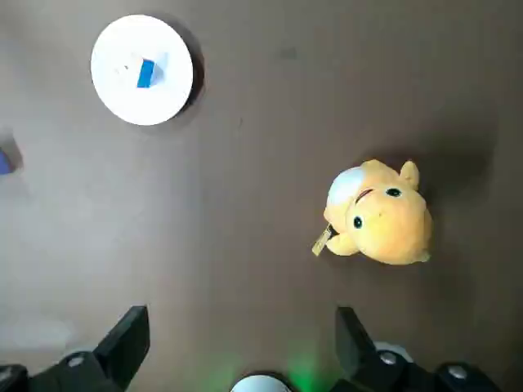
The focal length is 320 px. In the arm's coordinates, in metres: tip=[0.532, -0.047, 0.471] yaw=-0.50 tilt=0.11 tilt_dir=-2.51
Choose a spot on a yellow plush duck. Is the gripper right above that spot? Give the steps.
Yellow plush duck: at (377, 214)
Where the gripper would land: (270, 173)
Offset right in the picture ≈ 0.142 m
Offset up in the picture ≈ -0.023 m
Picture right, in the arm's axes = (cos(yaw), sin(yaw)) = (cos(-0.50), sin(-0.50)) = (0.878, -0.479)
Picture up, in the arm's axes = (-sin(yaw), cos(yaw)) = (0.479, 0.878)
Move = offset right × picture right + offset up × picture up = 0.142 × (0.878, -0.479) + (-0.023) × (0.479, 0.878) = (0.114, -0.088) m
New position = tip + move = (0.532, -0.047) + (0.114, -0.088) = (0.646, -0.135) m
Length of the move = √(0.114² + (-0.088)²) = 0.144 m
Lined up (within 0.02 m)? 0.144 ≥ 0.02, so no
